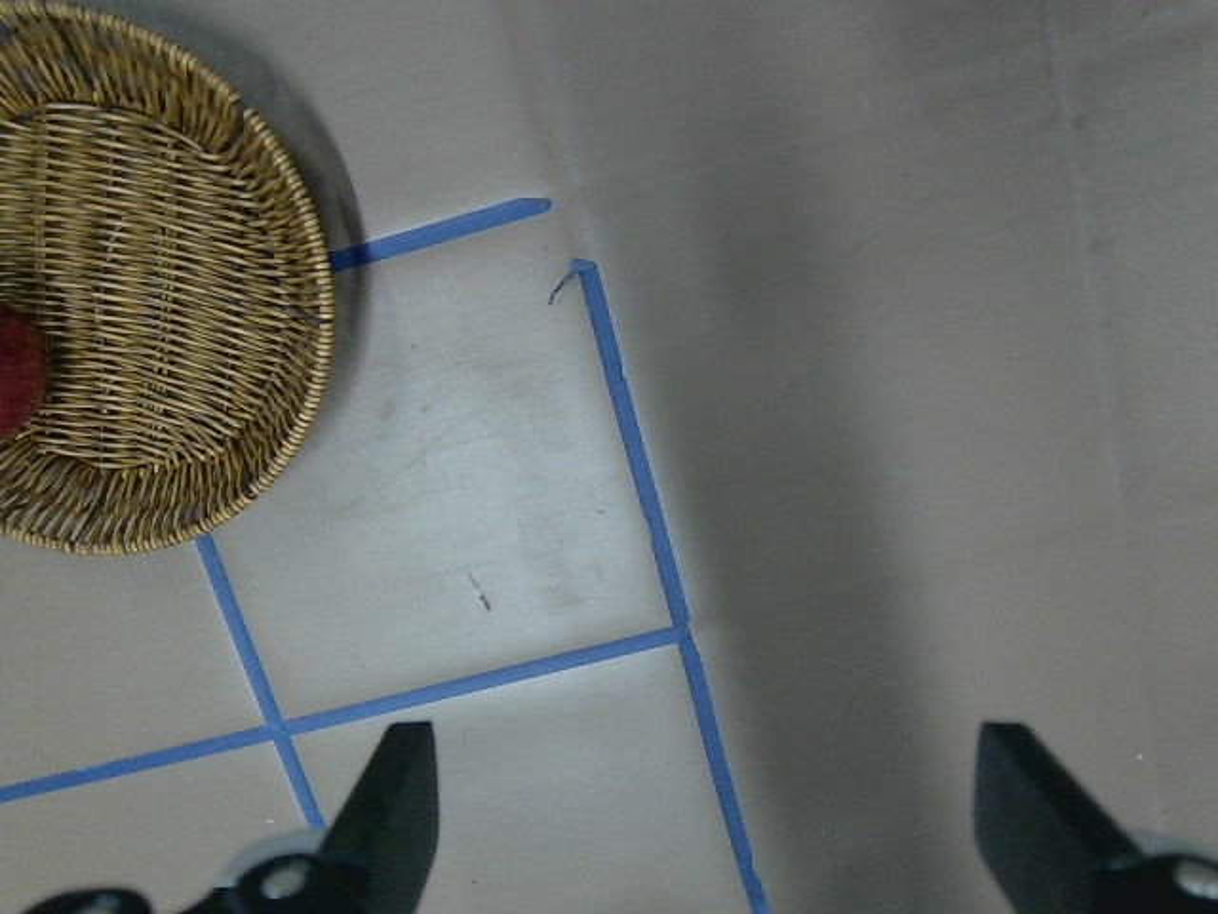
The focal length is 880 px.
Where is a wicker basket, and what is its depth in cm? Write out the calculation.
Pixel: (162, 246)
Edge pixels: (166, 42), (166, 545)
Span in pixels = 545 - 42 = 503 px
True span ≈ 23.4 cm
Distance from the camera = focal length * true span / span in pixels = 880 * 23.4 / 503 = 40.9 cm
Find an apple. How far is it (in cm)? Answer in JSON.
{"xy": [23, 353], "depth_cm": 41.6}
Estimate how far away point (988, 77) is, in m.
0.42
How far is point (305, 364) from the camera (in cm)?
42.8
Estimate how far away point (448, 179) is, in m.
0.43
